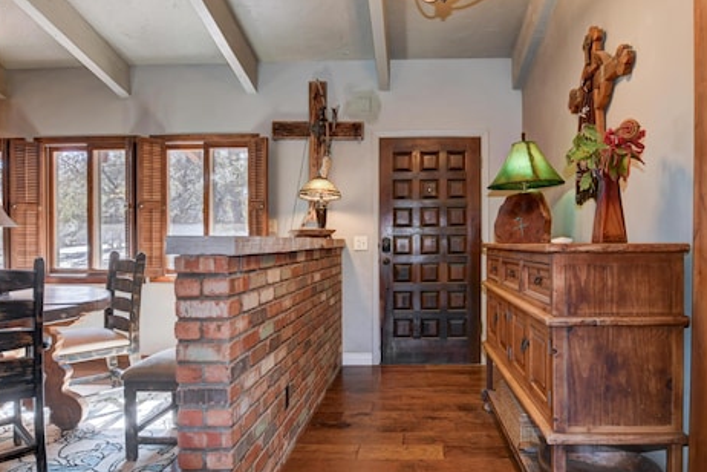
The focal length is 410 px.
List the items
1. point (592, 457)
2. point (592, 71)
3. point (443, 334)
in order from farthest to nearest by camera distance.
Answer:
1. point (443, 334)
2. point (592, 71)
3. point (592, 457)

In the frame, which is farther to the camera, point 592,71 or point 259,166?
point 259,166

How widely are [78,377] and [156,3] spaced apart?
109 inches

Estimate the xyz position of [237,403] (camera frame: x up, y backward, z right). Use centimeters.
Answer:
(-57, -148, -38)

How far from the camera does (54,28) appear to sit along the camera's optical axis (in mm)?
3112

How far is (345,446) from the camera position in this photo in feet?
6.86

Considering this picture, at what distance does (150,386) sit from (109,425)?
805 mm

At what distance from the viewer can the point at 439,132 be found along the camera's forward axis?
138 inches

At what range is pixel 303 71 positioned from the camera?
366cm

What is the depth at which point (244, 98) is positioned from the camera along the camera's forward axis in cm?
372

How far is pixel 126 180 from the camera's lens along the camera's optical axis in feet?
12.4

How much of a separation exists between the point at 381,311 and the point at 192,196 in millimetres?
1943

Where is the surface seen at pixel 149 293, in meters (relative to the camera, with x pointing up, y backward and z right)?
(-0.49, -3.83, -1.74)

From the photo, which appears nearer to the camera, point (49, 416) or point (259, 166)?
point (49, 416)

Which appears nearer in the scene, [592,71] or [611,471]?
[611,471]

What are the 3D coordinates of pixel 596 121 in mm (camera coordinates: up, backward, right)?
(571, -1931, 1217)

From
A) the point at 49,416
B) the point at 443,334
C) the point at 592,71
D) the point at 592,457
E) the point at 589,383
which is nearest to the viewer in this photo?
the point at 589,383

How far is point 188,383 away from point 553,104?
8.56 feet

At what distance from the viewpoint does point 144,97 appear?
12.6ft

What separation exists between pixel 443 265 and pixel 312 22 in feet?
7.20

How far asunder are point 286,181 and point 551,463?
2.90 m

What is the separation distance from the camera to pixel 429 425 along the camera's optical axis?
2284 millimetres

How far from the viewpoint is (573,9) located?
89.6 inches
